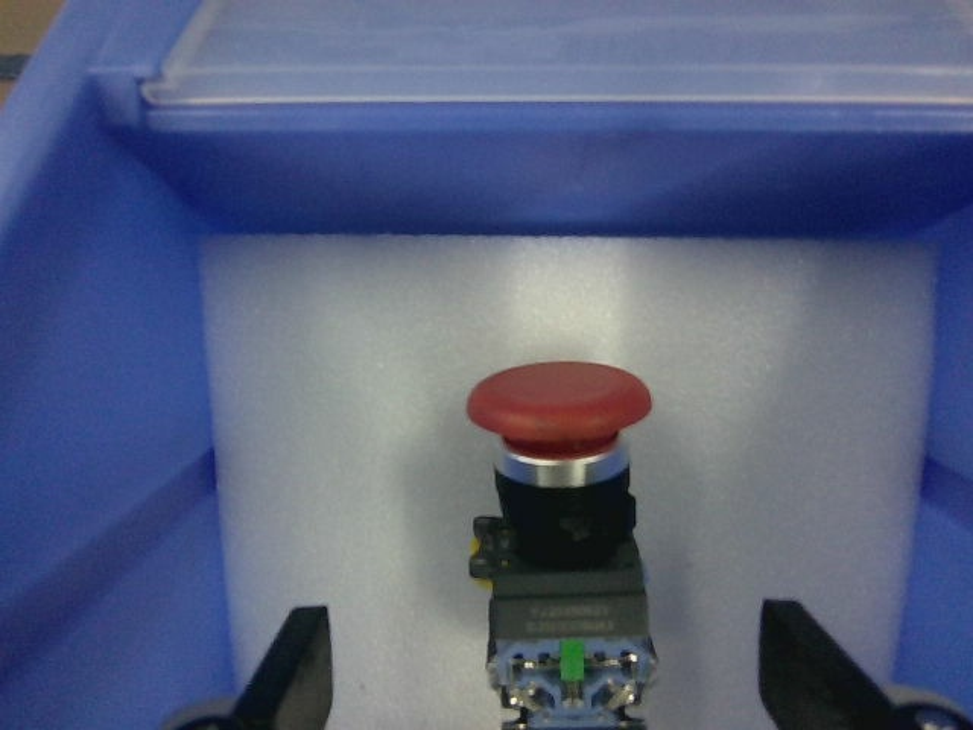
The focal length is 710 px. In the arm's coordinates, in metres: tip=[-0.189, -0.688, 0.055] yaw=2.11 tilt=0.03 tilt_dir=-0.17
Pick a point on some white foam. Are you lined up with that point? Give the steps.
White foam: at (779, 353)
Going straight down, the gripper lands at: (541, 619)
Offset right in the picture ≈ 0.061 m
Offset up in the picture ≈ 0.055 m
Picture right, in the arm's axes = (cos(yaw), sin(yaw)) = (cos(2.11), sin(2.11)) = (-0.513, 0.858)
Picture up, in the arm's axes = (-sin(yaw), cos(yaw)) = (-0.858, -0.513)
Move = offset right * picture right + offset up * picture up = 0.061 * (-0.513, 0.858) + 0.055 * (-0.858, -0.513) = (-0.078, 0.024) m
Target = tip + move = (-0.189, -0.688) + (-0.078, 0.024) = (-0.267, -0.664) m
Distance to move = sqrt((-0.078)^2 + 0.024^2) = 0.082 m
Lined up (within 0.02 m)? 0.082 >= 0.02, so no
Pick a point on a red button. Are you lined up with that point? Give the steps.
Red button: at (552, 409)
Going straight down, the gripper lands at: (541, 619)
Offset right in the picture ≈ 0.003 m
Offset up in the picture ≈ 0.048 m
Picture right, in the arm's axes = (cos(yaw), sin(yaw)) = (cos(2.11), sin(2.11)) = (-0.513, 0.858)
Picture up, in the arm's axes = (-sin(yaw), cos(yaw)) = (-0.858, -0.513)
Move = offset right * picture right + offset up * picture up = 0.003 * (-0.513, 0.858) + 0.048 * (-0.858, -0.513) = (-0.043, -0.022) m
Target = tip + move = (-0.189, -0.688) + (-0.043, -0.022) = (-0.232, -0.710) m
Distance to move = sqrt((-0.043)^2 + (-0.022)^2) = 0.048 m
Lined up (within 0.02 m)? 0.048 >= 0.02, so no
